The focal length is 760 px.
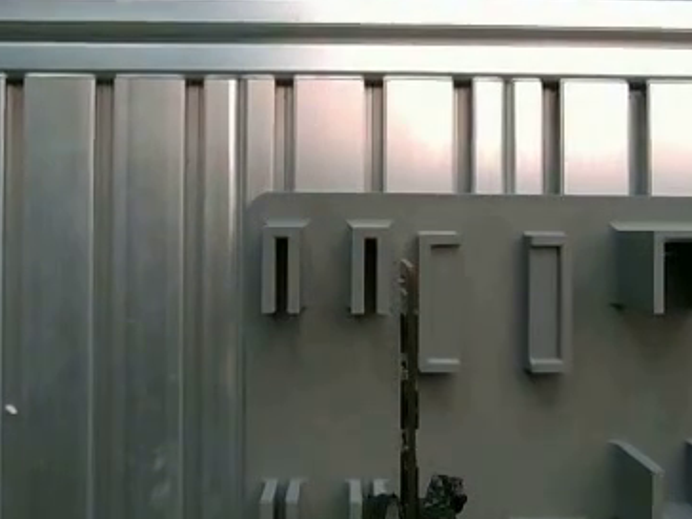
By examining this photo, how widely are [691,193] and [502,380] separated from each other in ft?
0.395

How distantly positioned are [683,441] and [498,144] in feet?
0.509

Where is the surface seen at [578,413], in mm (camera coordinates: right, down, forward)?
(102, 67, 335)

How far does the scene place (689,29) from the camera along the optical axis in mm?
333

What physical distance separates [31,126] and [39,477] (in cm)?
15.5

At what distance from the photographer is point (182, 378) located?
338 millimetres

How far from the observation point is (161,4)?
333 mm

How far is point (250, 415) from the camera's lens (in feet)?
1.099

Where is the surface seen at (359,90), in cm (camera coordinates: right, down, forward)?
(0.6, -7.6, 33.5)

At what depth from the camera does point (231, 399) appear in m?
0.338

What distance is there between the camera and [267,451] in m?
0.335

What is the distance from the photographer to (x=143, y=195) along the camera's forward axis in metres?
0.336

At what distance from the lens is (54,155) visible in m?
0.334

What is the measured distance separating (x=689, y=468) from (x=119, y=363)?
0.254m

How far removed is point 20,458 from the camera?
13.38 inches

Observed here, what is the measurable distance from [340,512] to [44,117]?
21.7cm

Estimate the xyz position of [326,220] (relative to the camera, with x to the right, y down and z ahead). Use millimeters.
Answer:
(-8, -17, 330)

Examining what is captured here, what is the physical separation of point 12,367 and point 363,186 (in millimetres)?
174
